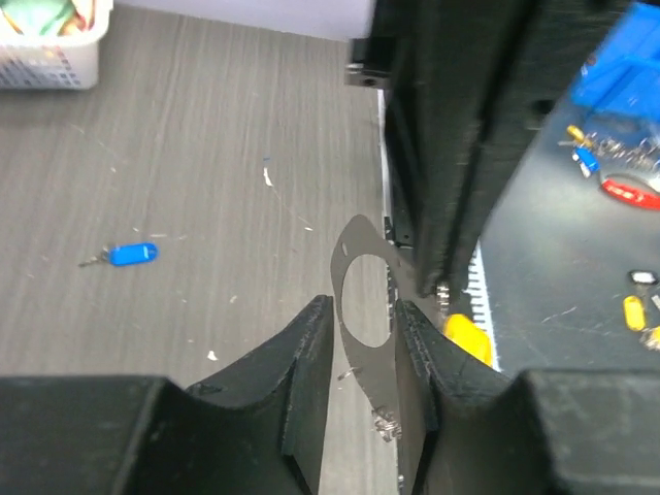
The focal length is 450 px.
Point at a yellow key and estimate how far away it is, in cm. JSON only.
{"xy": [634, 309], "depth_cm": 59.7}
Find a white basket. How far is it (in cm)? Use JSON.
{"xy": [21, 62], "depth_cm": 49.2}
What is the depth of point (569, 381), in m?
0.034
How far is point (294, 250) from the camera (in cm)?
53.3
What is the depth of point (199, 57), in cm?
63.9
